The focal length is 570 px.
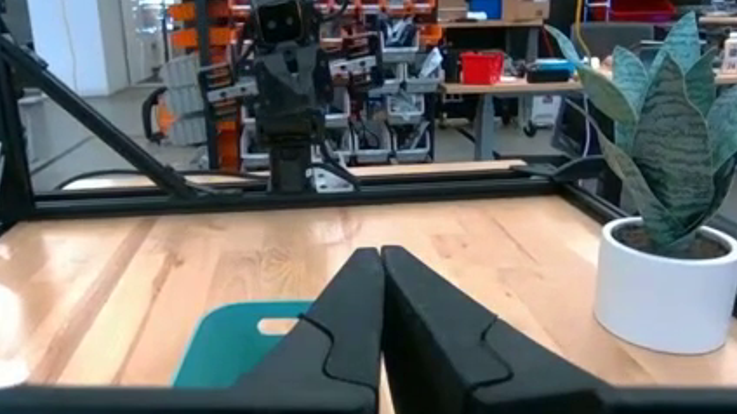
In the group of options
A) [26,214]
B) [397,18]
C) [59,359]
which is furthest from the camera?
[397,18]

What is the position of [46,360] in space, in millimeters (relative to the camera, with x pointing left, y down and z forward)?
(249, 119, 420)

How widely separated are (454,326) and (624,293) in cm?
41.9

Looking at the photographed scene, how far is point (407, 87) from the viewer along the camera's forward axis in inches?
87.40

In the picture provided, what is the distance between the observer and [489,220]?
69.2 centimetres

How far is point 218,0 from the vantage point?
2.381 meters

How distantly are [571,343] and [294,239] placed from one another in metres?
0.315

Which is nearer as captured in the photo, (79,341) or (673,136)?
(673,136)

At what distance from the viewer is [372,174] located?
0.822 m

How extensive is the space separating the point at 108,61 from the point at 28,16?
0.770 meters

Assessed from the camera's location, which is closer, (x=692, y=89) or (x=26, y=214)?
(x=692, y=89)

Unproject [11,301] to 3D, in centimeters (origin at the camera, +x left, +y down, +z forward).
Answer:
(33.4, 8.9, 50.3)

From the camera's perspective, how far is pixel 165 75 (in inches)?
104.62

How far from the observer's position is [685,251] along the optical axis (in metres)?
0.447

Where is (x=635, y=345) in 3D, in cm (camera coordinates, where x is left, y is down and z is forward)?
(-20.1, 10.4, 45.0)

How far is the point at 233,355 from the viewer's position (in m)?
0.381

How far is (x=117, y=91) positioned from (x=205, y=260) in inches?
193.26

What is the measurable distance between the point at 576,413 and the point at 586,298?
1.684ft

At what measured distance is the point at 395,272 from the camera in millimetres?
93

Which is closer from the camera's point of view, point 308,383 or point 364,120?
point 308,383

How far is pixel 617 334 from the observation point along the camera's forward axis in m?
0.461

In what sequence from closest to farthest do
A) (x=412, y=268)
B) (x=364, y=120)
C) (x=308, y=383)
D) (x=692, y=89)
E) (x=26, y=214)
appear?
(x=308, y=383) → (x=412, y=268) → (x=692, y=89) → (x=26, y=214) → (x=364, y=120)

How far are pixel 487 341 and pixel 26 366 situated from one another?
0.449 metres
